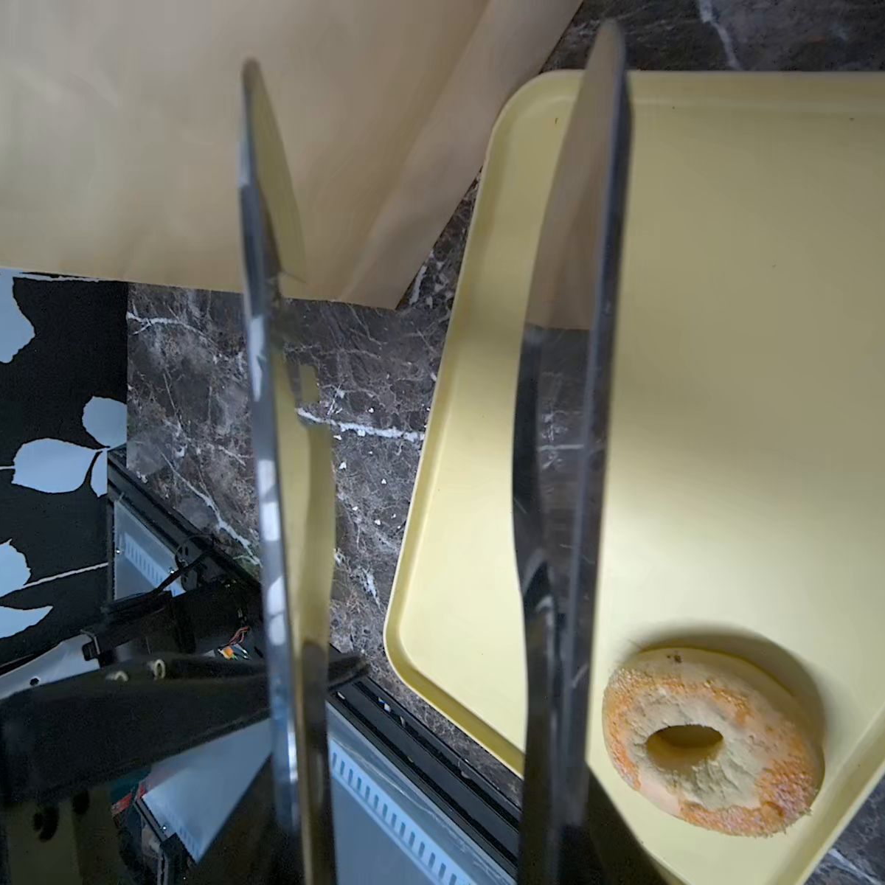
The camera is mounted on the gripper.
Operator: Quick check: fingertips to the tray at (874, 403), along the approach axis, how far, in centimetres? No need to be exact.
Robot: 14 centimetres.
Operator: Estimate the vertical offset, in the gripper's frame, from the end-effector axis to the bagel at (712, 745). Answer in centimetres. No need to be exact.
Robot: Down by 15 centimetres.
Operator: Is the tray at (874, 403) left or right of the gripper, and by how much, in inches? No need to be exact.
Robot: Right by 8 inches.
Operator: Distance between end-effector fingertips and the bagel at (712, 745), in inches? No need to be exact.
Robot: 9 inches.
